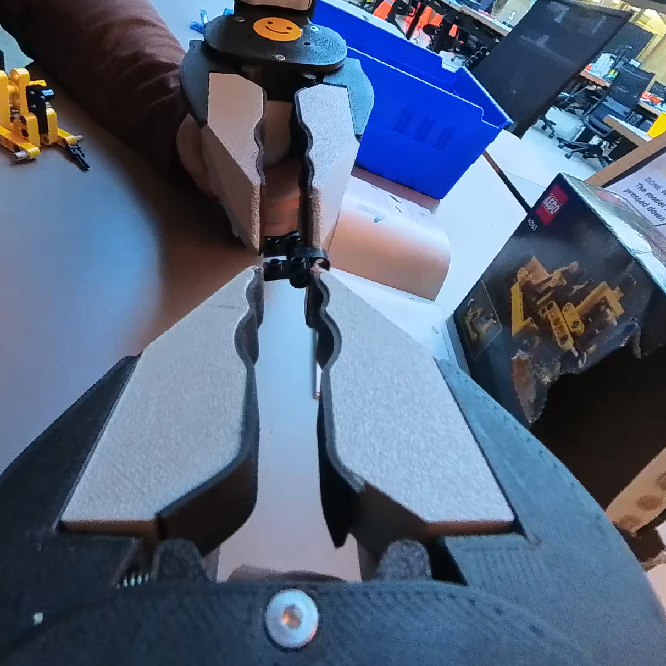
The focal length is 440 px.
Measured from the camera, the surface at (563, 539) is 67 mm away.
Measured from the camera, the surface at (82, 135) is 307 mm away.
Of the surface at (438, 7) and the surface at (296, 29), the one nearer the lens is the surface at (296, 29).
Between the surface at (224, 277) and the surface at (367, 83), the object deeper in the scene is the surface at (224, 277).
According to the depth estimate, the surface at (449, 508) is 69 mm from the camera.
